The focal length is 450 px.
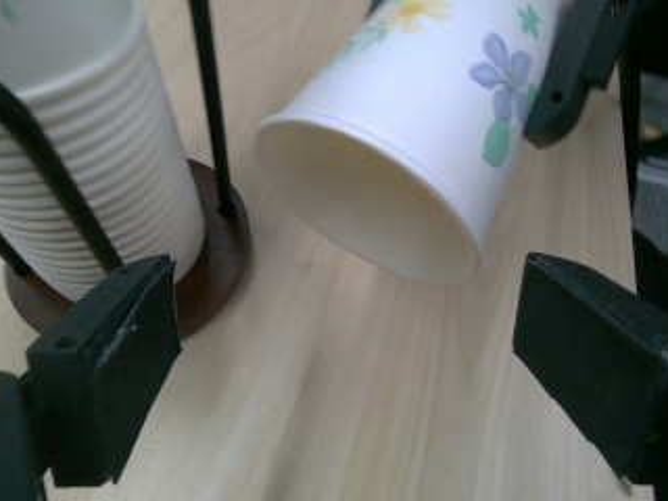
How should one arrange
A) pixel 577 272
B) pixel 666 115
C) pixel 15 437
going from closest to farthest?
1. pixel 15 437
2. pixel 577 272
3. pixel 666 115

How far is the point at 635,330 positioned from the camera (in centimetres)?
6.5

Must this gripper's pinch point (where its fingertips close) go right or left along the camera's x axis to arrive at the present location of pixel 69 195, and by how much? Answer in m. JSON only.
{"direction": "left", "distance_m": 0.067}

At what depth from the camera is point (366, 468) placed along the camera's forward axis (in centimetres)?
16.7

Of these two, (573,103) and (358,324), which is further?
(358,324)

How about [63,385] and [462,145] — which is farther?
[462,145]

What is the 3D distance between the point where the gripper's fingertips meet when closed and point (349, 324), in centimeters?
9.0

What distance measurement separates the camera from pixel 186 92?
10.97 inches

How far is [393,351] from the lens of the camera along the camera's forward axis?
0.640 feet

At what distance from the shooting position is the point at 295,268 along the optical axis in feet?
0.701

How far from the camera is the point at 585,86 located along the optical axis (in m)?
0.127

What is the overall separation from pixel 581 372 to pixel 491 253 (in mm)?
163

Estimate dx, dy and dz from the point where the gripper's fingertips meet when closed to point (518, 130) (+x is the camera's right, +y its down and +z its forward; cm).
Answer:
(4.6, -3.9, 0.6)

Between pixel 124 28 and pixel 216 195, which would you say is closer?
pixel 124 28

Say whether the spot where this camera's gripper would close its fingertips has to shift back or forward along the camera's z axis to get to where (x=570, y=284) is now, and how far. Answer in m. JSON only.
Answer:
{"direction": "back", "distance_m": 0.039}

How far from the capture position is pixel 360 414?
17.8 cm

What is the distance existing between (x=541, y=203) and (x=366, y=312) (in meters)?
0.123

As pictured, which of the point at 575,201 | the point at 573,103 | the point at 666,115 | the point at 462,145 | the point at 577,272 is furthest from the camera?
the point at 666,115

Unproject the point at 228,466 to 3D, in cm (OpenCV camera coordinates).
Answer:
(-3.9, 7.9, 16.2)

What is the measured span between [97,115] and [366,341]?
0.441ft

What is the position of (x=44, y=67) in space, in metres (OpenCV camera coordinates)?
(-0.067, -0.042, 0.099)

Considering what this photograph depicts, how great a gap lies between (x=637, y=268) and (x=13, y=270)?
333 millimetres

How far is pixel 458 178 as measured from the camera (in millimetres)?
101

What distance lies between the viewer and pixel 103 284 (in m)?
0.079

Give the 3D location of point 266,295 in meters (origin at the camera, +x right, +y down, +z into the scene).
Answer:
(-0.031, 0.020, 0.204)

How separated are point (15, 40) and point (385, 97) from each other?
8.1 cm

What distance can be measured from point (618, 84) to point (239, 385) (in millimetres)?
328
